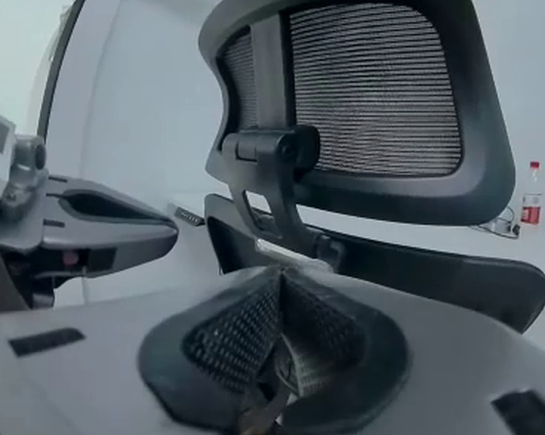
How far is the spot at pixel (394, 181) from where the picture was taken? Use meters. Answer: 0.142 m
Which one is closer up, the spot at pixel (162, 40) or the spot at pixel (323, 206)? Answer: the spot at pixel (323, 206)
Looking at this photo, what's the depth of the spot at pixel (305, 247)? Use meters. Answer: 0.184 m
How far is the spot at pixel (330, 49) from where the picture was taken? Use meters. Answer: 0.128 m
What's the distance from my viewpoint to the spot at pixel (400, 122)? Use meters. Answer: 0.134 m
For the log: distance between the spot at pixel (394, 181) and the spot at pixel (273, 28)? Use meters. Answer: 0.145 m
